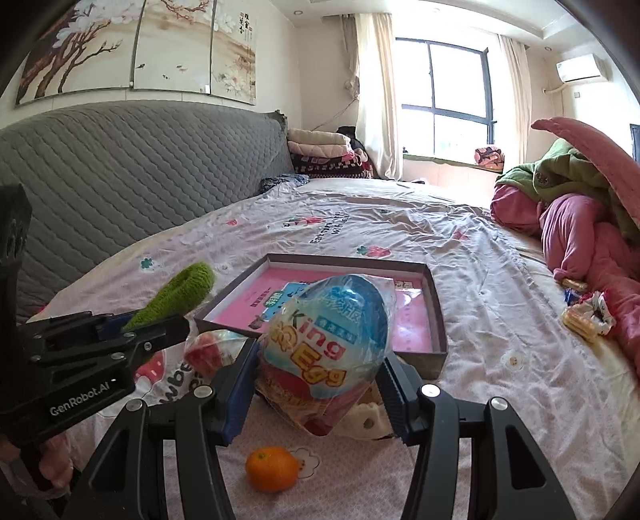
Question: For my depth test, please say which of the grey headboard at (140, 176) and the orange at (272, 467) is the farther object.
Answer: grey headboard

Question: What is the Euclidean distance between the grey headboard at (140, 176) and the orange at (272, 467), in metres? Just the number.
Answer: 0.934

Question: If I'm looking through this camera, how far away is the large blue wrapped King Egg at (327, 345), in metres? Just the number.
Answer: 0.086

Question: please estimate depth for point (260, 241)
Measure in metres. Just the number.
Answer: 0.593

